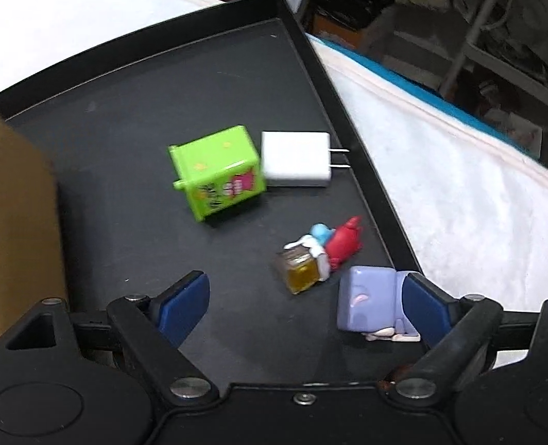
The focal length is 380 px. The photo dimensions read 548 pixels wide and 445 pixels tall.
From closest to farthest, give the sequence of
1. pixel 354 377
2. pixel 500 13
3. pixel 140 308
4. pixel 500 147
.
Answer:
pixel 140 308 < pixel 354 377 < pixel 500 147 < pixel 500 13

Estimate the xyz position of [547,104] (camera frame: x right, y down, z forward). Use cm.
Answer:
(44.4, -18.3, 48.6)

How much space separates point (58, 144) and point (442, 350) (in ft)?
1.005

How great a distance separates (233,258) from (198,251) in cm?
2.4

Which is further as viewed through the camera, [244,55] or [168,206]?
[244,55]

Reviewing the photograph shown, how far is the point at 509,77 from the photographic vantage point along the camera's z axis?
1.636ft

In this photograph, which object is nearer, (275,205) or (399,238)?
(399,238)

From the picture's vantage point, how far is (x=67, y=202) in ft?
0.852

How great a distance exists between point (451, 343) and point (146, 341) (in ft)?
0.203

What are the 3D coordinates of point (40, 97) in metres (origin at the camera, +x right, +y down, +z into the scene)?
(-0.210, -0.104, 0.282)

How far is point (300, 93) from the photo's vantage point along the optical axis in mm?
278

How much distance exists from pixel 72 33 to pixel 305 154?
282mm

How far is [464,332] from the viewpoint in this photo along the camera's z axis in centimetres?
7.2

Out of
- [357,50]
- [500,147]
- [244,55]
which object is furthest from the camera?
[357,50]

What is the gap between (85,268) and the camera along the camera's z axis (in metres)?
0.245

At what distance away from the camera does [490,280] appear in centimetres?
22.4

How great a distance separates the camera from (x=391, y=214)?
0.741 feet

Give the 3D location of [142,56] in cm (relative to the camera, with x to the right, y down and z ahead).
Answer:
(-11.4, -13.7, 28.9)

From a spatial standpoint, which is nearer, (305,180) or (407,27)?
(305,180)

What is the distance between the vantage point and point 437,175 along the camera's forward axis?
9.80 inches

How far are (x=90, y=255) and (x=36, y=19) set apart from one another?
0.305 meters

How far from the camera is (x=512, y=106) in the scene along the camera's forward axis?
604 millimetres

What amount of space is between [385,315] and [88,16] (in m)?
0.388
